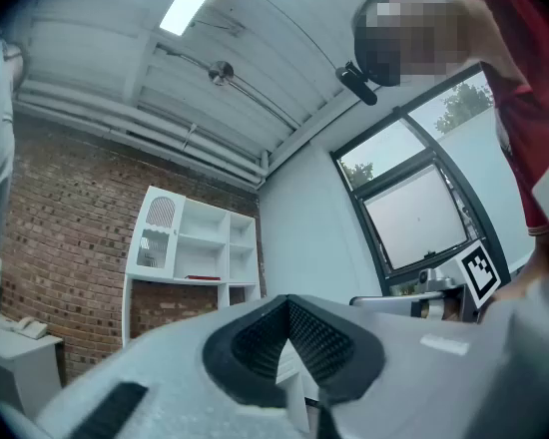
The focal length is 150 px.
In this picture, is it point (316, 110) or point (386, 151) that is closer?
point (386, 151)

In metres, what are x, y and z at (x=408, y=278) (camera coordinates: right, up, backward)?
(1.042, -0.459, -0.881)

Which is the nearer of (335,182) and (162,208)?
(162,208)

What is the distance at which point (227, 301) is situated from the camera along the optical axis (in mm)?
1039

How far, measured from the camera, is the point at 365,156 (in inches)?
56.99

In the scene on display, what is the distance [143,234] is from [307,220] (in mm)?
1355

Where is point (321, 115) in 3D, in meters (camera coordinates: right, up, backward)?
(0.535, 1.208, -1.497)

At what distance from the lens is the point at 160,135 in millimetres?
1207

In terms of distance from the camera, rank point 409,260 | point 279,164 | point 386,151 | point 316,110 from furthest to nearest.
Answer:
point 279,164 → point 316,110 → point 386,151 → point 409,260

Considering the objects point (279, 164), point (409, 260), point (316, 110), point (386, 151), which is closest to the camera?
point (409, 260)

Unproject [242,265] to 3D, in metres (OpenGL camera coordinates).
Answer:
(-0.332, -0.472, -1.479)

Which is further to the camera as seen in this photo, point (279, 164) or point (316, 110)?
point (279, 164)

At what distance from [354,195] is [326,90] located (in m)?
1.24

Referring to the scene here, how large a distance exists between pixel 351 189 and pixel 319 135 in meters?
0.76

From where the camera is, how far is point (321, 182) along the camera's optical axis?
56.85 inches

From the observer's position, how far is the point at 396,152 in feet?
3.88

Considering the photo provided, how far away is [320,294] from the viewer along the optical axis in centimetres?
111.3

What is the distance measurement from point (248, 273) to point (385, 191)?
5.027 ft

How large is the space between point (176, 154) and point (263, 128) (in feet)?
3.48

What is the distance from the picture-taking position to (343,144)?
170.0 centimetres

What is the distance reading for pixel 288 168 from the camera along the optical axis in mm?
1918

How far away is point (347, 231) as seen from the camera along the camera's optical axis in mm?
1098

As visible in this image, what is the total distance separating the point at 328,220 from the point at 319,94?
1.45 m
